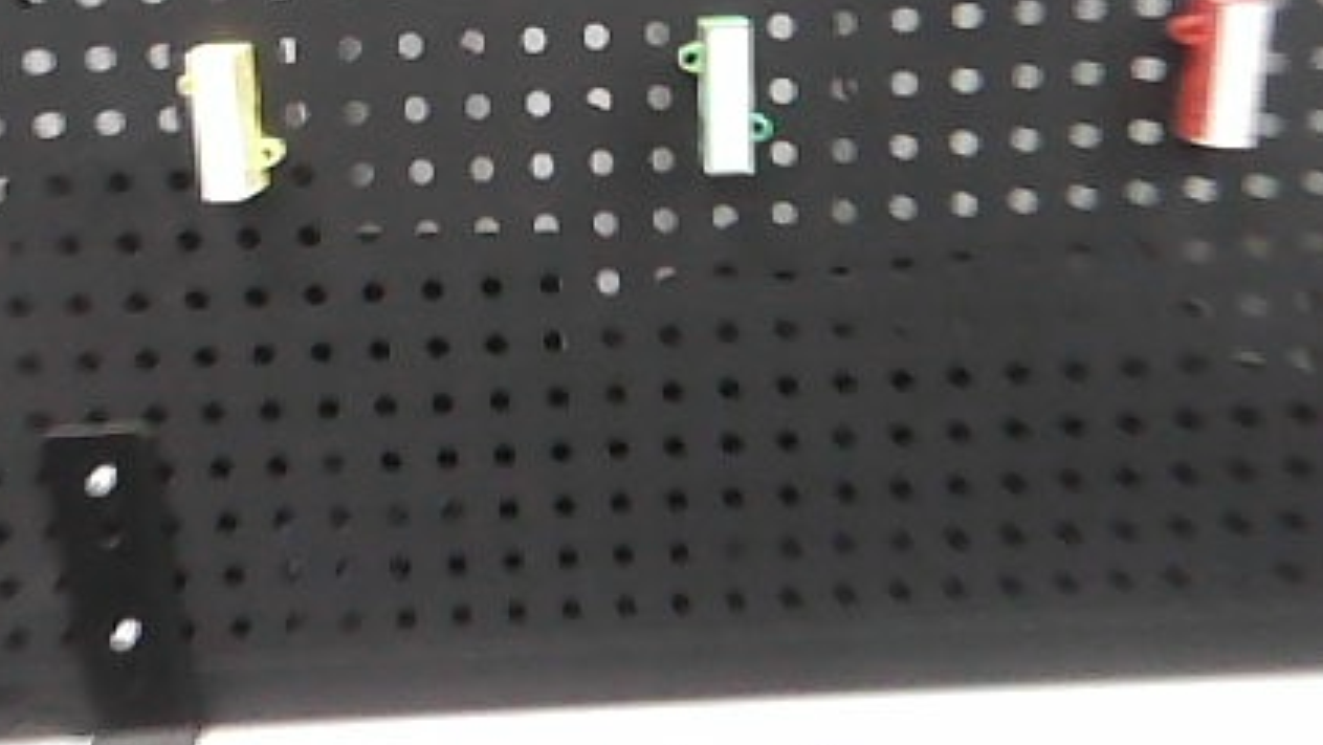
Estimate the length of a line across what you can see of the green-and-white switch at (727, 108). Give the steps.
Physical span ≈ 4.1 cm
Endpoints: (712, 16), (738, 174)
Span in the image = √((738 − 712)² + (174 − 16)²) = 160 px
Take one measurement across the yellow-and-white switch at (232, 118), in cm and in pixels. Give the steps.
Physical span ≈ 3.9 cm
Endpoints: (220, 41), (245, 199)
Span in the image = √((245 − 220)² + (199 − 41)²) = 160 px
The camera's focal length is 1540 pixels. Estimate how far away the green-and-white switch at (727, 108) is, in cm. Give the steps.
Depth = focal length × physical span ÷ span in the image = 1540 × 4.1 ÷ 160 = 39.5 cm
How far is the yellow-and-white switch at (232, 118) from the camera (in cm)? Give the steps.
Depth = focal length × physical span ÷ span in the image = 1540 × 3.9 ÷ 160 = 37.5 cm
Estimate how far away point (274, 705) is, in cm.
45.3
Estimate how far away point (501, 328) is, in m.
0.42
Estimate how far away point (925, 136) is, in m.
0.41
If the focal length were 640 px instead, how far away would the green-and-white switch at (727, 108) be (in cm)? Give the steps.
Depth = focal length × physical span ÷ span in the image = 640 × 4.1 ÷ 160 = 16.4 cm
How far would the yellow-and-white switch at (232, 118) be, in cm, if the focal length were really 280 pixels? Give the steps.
Depth = focal length × physical span ÷ span in the image = 280 × 3.9 ÷ 160 = 6.8 cm
